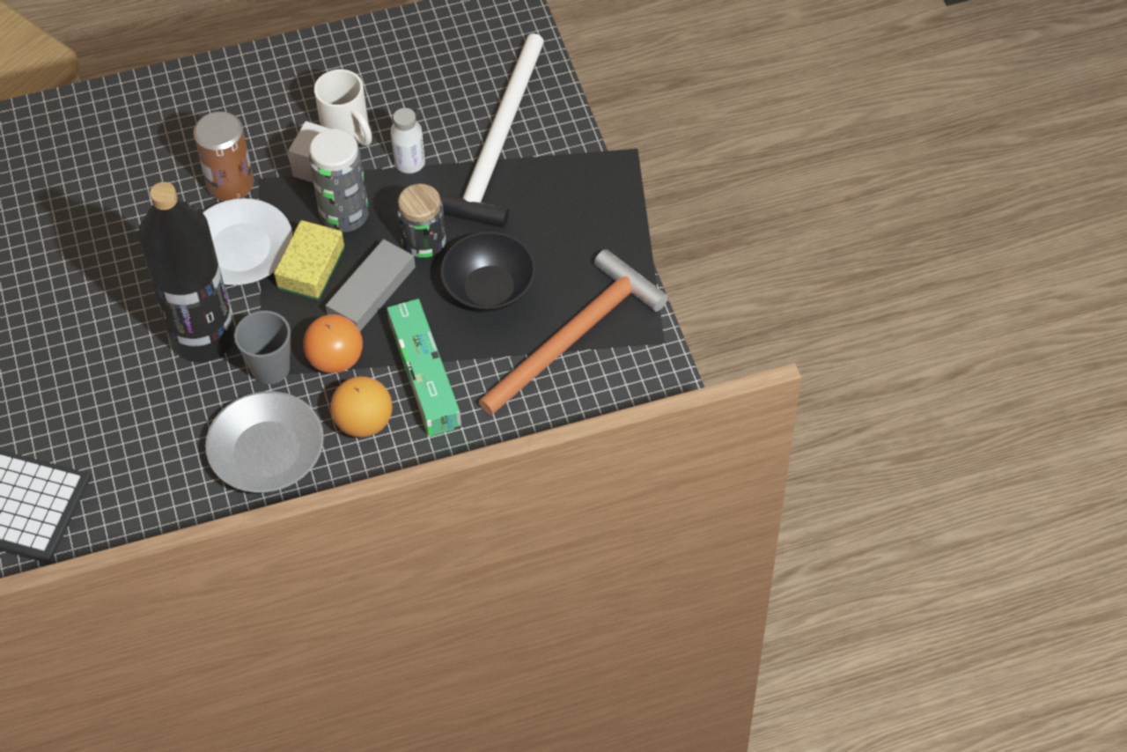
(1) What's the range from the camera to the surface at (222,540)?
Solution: The surface at (222,540) appears at a camera distance of 2.27 m.
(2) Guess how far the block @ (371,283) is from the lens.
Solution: From the viewpoint of this photo, the block @ (371,283) is 2.87 m away.
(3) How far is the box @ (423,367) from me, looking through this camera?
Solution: Seen from the camera, the box @ (423,367) lies at a depth of 2.78 m.
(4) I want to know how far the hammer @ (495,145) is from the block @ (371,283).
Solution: Going straight from the hammer @ (495,145) to the block @ (371,283) covers 0.29 m.
